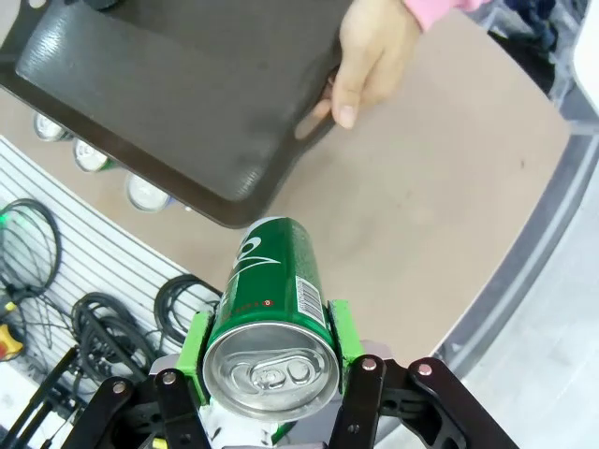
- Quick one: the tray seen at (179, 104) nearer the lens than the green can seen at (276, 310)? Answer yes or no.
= No.
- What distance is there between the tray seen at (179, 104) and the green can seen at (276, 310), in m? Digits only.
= 0.264
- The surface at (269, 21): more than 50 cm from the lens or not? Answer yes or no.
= No.
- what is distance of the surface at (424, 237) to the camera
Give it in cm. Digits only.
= 51.3
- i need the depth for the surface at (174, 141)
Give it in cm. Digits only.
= 30.8
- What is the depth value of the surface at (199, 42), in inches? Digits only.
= 11.2
